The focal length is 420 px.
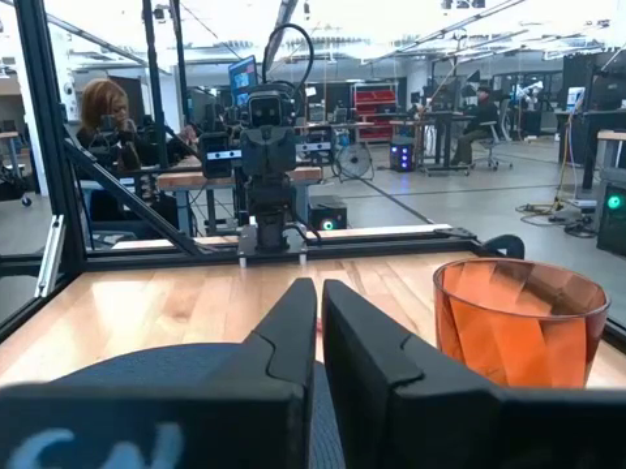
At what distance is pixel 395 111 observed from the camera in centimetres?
529.5

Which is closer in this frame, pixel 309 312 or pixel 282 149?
pixel 309 312

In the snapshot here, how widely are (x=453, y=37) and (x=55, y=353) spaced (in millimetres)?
5702

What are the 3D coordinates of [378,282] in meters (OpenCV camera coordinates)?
(0.100, 0.074, 0.668)

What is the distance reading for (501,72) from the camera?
5.41 meters

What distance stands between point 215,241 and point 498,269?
0.62 m

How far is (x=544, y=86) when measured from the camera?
5.38 m

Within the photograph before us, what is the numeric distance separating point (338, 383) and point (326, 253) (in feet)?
2.22

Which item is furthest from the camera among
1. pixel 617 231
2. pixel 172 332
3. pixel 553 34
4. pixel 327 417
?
pixel 553 34

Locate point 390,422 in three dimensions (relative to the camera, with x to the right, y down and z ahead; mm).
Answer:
(11, 28, 63)

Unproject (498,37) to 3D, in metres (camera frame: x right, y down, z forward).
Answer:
(2.219, -2.375, 5.262)

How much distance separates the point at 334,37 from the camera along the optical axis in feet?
16.05

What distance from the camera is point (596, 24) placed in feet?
16.87

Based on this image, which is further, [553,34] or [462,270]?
[553,34]

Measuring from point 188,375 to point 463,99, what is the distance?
18.549 feet

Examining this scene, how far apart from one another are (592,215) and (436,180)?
6.017 feet

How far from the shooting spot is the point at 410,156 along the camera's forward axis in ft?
17.66

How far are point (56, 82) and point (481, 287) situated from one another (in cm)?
69.7

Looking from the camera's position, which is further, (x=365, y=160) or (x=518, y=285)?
(x=365, y=160)

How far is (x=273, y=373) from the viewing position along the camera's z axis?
0.06 m

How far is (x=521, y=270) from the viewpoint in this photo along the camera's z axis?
0.28 m

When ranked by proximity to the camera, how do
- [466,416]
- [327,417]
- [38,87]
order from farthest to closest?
[38,87]
[327,417]
[466,416]

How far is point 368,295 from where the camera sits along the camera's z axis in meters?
0.62
